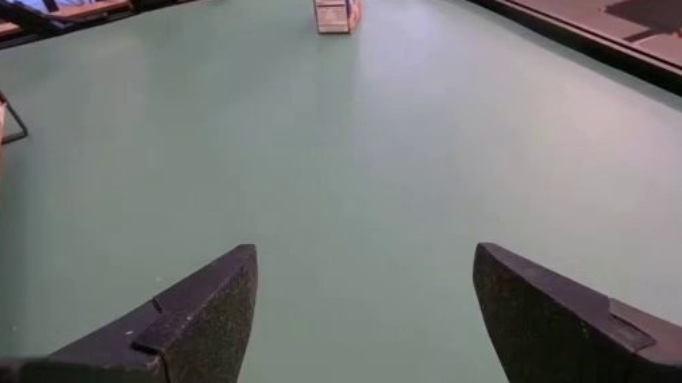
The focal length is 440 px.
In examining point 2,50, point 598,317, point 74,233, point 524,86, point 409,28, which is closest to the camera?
point 598,317

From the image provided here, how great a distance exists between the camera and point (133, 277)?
29.2 centimetres

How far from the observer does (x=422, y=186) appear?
330 millimetres

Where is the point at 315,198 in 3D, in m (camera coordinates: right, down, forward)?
(-0.019, 0.006, 0.331)

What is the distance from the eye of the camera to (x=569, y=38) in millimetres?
466

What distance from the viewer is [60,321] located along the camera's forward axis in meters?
0.271

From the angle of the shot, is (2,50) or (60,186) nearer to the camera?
(60,186)

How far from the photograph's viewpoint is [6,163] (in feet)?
1.331

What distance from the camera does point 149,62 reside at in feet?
1.765

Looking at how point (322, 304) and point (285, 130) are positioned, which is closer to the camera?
point (322, 304)

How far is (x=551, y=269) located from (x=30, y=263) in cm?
34.8

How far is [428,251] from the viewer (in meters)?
0.285

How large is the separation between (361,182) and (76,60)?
453 millimetres

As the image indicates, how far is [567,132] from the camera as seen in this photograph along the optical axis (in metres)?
0.361

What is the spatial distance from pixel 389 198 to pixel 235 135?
0.162 m

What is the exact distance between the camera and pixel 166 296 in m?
0.077

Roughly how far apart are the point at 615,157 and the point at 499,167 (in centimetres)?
8.7

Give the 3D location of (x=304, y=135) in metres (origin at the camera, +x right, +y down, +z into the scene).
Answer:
(-0.032, -0.049, 0.393)

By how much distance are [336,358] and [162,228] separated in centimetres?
16.6

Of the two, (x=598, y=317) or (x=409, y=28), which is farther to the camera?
(x=409, y=28)

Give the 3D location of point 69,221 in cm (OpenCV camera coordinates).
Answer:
(-20.9, 2.3, 33.8)

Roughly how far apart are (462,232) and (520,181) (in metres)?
0.068

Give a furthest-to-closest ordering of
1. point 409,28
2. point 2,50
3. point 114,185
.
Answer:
point 2,50, point 409,28, point 114,185
